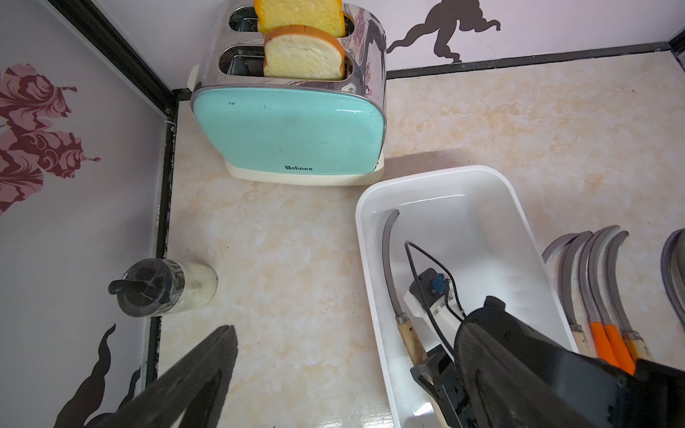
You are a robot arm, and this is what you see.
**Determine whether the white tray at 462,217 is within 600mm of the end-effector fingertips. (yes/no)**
yes

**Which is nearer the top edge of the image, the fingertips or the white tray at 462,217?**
the white tray at 462,217

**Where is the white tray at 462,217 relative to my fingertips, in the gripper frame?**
right 205mm, then down 120mm, then forward 301mm

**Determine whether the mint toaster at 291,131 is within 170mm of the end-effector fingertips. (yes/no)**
no

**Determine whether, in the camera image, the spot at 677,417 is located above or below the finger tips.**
below

